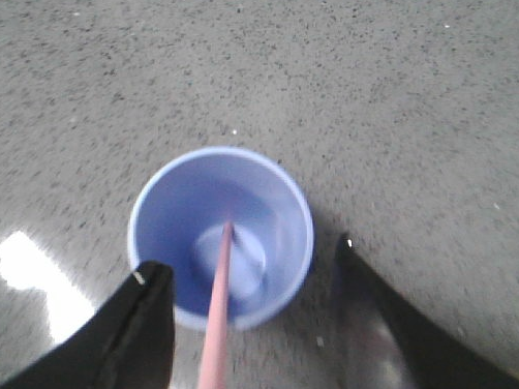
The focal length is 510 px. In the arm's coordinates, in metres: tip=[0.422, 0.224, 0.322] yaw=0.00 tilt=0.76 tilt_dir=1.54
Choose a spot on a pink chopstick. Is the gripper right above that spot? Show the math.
Pink chopstick: pixel (212, 373)
Spot straight below the gripper: (244, 328)
Offset right in the image ~ -0.011 m
Offset up in the image ~ -0.017 m
Image right, in the arm's axes = (cos(yaw), sin(yaw)) = (cos(0.00), sin(0.00)) = (1.000, 0.000)
Image up, in the arm's axes = (-sin(yaw), cos(yaw)) = (0.000, 1.000)
Move = offset right * image right + offset up * image up = -0.011 * (1.000, 0.000) + (-0.017) * (0.000, 1.000) = (-0.011, -0.017) m
Goal = tip + move = (0.422, 0.224) + (-0.011, -0.017) = (0.411, 0.207) m
Length of the move = sqrt((-0.011)**2 + (-0.017)**2) = 0.02025 m
Lined up (within 0.02 m)? 0.02025 >= 0.02, so no
